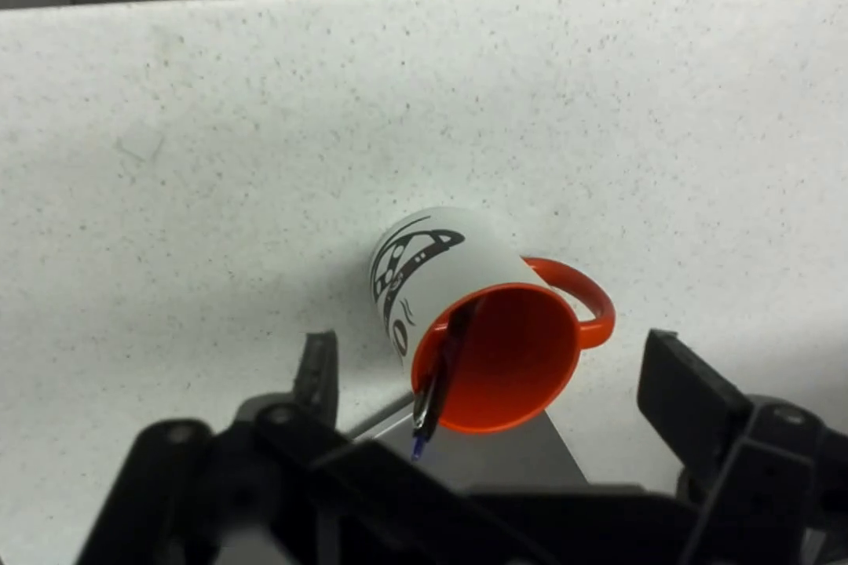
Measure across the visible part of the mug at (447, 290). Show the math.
Actual span ≈ 12.4 cm
Opposite edges: (385, 234), (560, 391)
Span in pixels = √((560 - 385)² + (391 - 234)²) = 235 px
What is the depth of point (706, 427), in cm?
12.9
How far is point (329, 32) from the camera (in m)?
0.28
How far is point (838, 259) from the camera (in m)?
0.42
